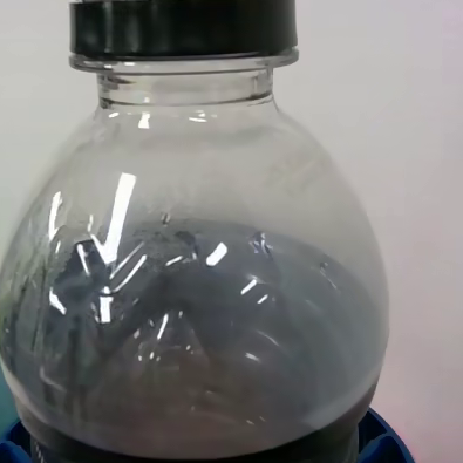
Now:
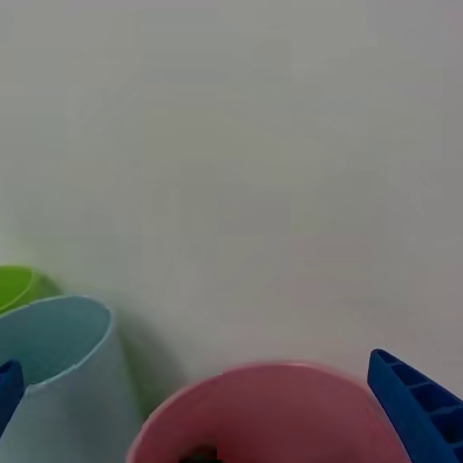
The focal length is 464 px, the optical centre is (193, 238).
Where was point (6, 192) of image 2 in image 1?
out of view
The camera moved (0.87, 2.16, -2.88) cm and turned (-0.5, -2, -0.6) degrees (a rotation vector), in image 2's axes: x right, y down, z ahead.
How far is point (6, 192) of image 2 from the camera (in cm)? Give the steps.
In image 1: out of view, so can't triangulate
Depth ~ 57.5 cm
